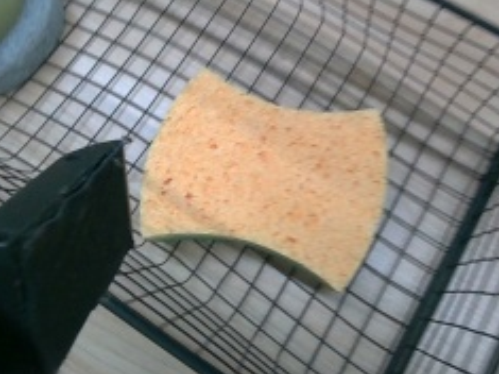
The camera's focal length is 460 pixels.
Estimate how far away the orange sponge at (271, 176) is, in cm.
21.1
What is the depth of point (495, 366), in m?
0.130
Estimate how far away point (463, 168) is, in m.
0.221
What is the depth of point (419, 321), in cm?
19.7
